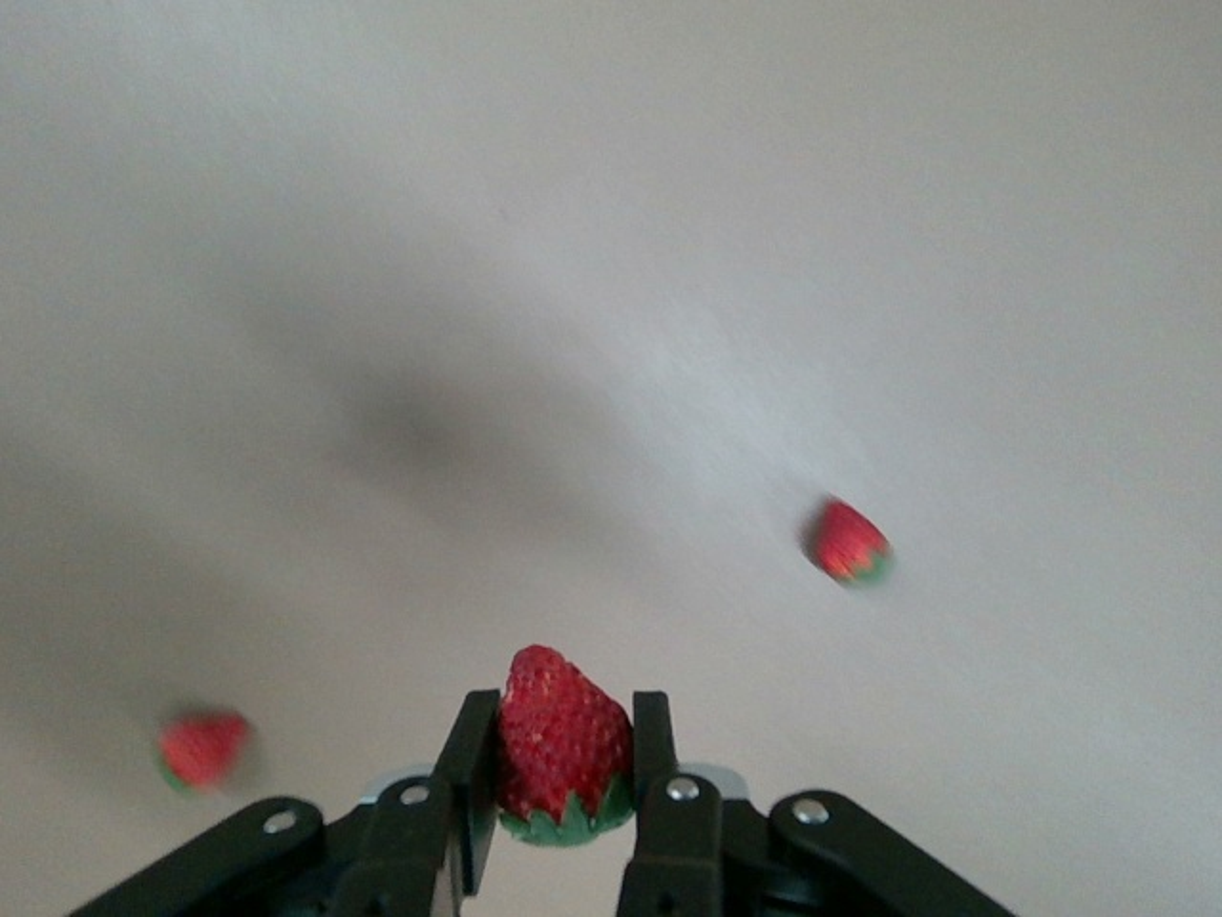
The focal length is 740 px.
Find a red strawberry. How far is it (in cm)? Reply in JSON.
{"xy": [846, 545], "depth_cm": 33.1}
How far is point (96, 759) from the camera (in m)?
0.35
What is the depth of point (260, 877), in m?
0.10
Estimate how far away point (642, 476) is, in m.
0.34
